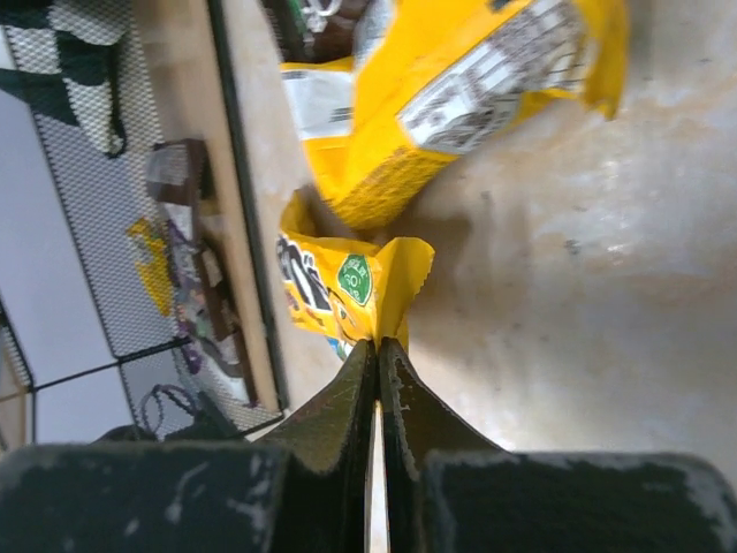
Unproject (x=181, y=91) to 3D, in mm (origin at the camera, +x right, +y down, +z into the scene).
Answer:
(-118, -117, 320)

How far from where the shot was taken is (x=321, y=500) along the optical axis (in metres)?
0.046

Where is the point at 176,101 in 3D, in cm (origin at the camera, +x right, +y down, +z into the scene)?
(-12.7, -11.6, 33.7)

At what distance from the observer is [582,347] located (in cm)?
12.1

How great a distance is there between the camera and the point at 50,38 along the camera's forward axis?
0.440 m

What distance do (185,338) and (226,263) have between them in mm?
167

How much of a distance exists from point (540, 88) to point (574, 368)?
0.072 meters

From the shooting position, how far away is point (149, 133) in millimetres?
528

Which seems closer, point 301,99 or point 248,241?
point 301,99

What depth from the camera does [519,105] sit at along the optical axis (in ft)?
0.313

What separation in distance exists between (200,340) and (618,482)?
0.402 metres

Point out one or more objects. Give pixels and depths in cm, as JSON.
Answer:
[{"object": "yellow candy bag", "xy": [337, 288], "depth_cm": 15.7}]

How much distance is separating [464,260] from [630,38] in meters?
0.074

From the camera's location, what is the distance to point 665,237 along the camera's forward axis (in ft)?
0.315

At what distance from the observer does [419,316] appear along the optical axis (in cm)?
18.1

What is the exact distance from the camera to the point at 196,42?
0.277m

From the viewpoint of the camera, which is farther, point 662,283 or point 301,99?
point 301,99

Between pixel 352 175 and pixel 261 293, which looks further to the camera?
pixel 261 293
